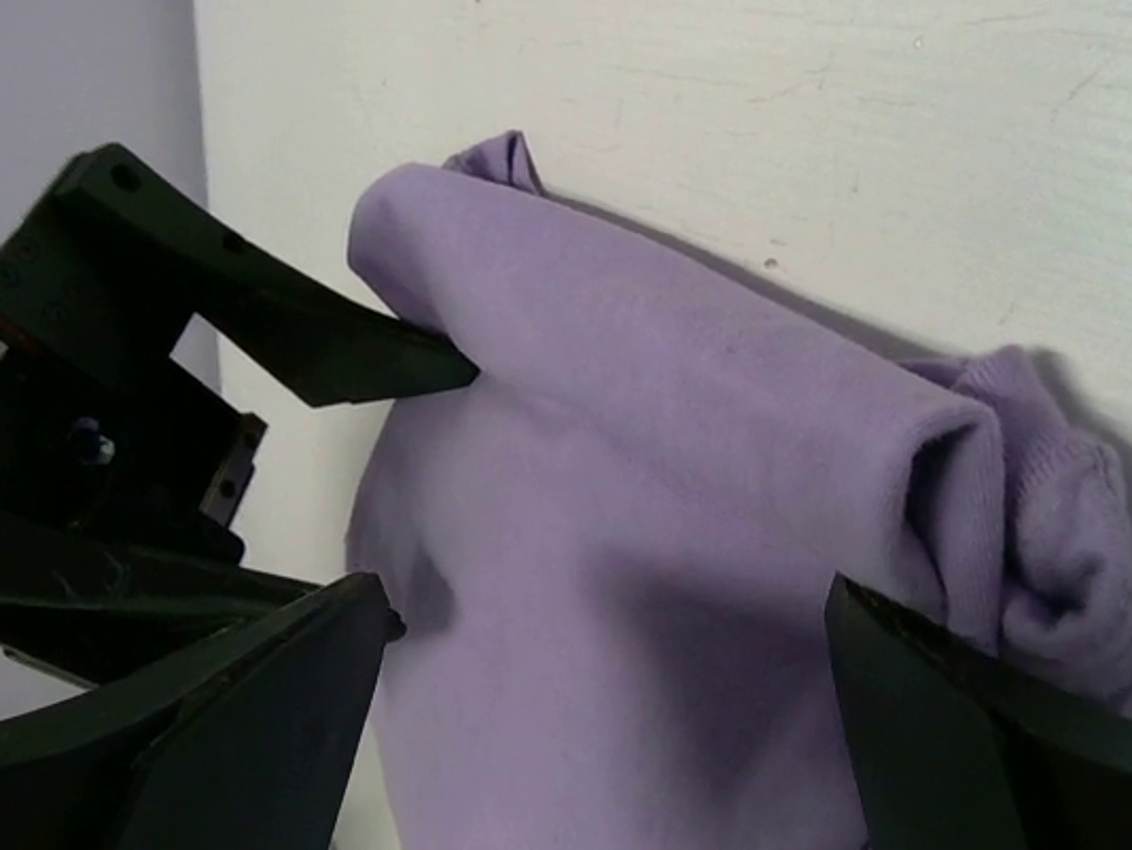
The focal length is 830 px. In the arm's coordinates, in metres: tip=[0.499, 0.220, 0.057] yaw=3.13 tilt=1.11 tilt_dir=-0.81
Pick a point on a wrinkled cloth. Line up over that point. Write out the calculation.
Wrinkled cloth: pixel (607, 530)
Spot straight below the gripper: (721, 570)
Gap right in the picture ~ -0.038 m
Gap up in the picture ~ 0.001 m
Picture right, in the arm's axes = (cos(yaw), sin(yaw)) = (cos(3.13), sin(3.13)) = (-1.000, 0.012)
Picture up, in the arm's axes = (-sin(yaw), cos(yaw)) = (-0.012, -1.000)
Move = gap right * picture right + gap up * picture up = -0.038 * (-1.000, 0.012) + 0.001 * (-0.012, -1.000) = (0.038, -0.001) m
Target = tip + move = (0.499, 0.220) + (0.038, -0.001) = (0.537, 0.219) m
Distance to move = sqrt(0.038**2 + (-0.001)**2) = 0.038 m
Already lined up (within 0.02 m)? 0.038 >= 0.02, so no
